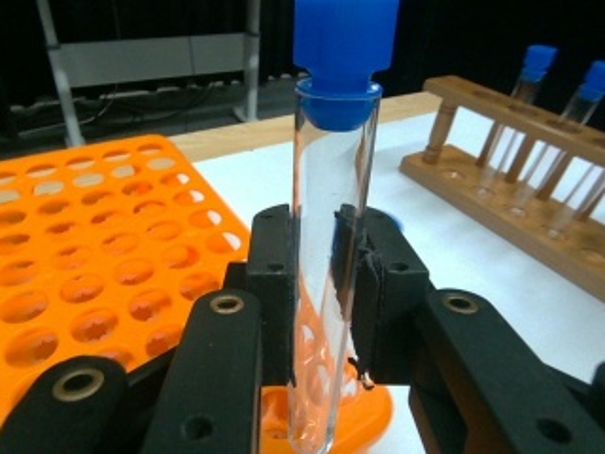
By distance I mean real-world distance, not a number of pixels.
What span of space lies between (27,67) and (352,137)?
2.138 meters

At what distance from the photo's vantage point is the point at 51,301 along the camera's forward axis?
0.164 metres

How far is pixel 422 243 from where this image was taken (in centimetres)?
30.5

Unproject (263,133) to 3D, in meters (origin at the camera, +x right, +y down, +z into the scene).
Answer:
(-0.045, -0.107, 0.468)

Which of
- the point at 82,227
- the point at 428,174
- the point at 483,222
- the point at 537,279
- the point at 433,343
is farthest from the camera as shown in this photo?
the point at 428,174

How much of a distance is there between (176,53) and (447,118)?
4.931 feet

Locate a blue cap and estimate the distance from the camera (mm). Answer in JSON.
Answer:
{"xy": [343, 50], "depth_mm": 54}

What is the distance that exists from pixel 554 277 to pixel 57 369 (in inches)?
12.30

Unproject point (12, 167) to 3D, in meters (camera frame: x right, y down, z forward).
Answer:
(-0.176, -0.036, 0.238)

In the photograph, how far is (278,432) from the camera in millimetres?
134

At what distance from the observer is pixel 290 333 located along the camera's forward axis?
8.1cm

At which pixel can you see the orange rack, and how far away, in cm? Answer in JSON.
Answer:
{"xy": [95, 248], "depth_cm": 19.1}

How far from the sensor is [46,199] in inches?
8.57

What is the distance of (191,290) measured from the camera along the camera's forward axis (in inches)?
7.10

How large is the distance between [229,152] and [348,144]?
1.243ft

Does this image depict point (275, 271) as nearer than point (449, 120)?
Yes

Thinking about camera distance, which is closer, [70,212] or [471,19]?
[70,212]

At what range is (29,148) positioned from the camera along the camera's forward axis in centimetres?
155.6

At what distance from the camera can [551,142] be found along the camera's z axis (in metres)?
0.277
